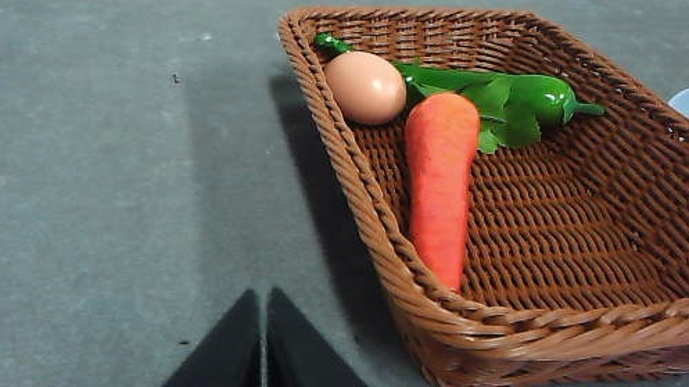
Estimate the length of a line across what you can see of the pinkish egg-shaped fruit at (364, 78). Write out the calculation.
Actual size ≈ 5.1 cm
Edges: (351, 52), (386, 123)
Size in pixels = √((386 - 351)² + (123 - 52)²) = 79 px
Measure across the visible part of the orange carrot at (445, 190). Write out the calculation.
Actual size ≈ 2.8 cm
Edges: (410, 187), (468, 193)
Size in pixels = √((468 - 410)² + (193 - 187)²) = 58 px
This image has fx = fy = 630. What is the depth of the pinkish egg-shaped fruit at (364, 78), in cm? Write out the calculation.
Depth = focal length · actual size / size in pixels = 630 · 5.1 / 79 = 40.7 cm
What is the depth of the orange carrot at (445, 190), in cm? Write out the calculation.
Depth = focal length · actual size / size in pixels = 630 · 2.8 / 58 = 30.4 cm
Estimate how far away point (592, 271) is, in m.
0.30
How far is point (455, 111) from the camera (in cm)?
34.3
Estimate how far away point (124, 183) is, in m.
0.36
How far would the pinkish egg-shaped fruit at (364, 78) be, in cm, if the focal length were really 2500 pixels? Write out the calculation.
Depth = focal length · actual size / size in pixels = 2500 · 5.1 / 79 = 161.4 cm
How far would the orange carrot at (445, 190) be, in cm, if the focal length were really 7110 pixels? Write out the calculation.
Depth = focal length · actual size / size in pixels = 7110 · 2.8 / 58 = 343.2 cm
